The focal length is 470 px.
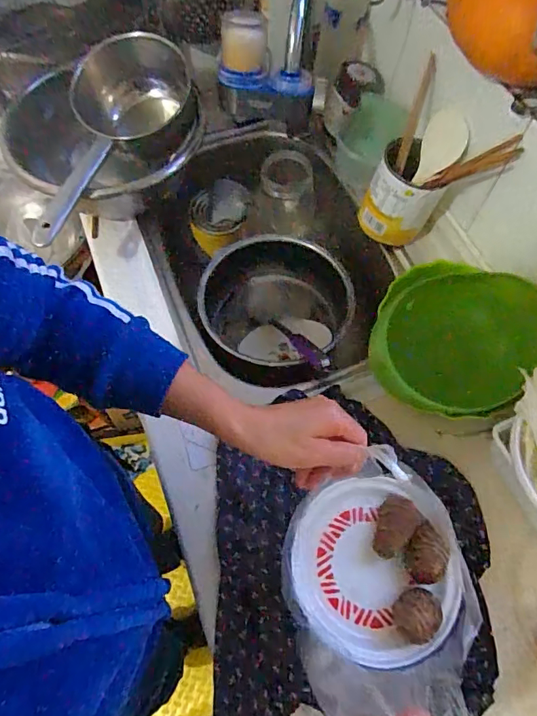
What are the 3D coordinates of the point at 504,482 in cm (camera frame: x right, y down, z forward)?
(28.4, 15.0, 56.6)

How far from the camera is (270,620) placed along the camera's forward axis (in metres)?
0.508

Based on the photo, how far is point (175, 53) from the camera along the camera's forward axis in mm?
665

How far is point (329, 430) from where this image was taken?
37.7 centimetres

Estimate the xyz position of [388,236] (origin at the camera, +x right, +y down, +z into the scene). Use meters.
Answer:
(0.181, -0.183, 0.702)

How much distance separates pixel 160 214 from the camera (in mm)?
739

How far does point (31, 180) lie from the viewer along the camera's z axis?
24.87 inches

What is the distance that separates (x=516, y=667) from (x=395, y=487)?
24.0 cm

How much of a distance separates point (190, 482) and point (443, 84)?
601mm

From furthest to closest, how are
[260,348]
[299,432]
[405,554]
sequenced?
[260,348] → [405,554] → [299,432]

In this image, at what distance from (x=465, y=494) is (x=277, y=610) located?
0.838 ft

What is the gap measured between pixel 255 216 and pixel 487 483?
1.756 feet

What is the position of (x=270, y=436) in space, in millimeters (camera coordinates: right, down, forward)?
(1, 63, 375)

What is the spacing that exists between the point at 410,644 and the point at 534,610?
19.6 centimetres

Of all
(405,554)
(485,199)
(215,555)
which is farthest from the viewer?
(485,199)

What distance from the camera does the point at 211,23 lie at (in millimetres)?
707

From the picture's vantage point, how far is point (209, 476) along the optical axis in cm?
57.7

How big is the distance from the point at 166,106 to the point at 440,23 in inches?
16.45

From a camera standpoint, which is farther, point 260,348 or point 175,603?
point 175,603

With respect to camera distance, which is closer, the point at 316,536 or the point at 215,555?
the point at 316,536

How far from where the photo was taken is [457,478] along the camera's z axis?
0.567 metres

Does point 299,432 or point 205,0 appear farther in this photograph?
point 205,0

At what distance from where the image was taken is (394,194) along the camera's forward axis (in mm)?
639
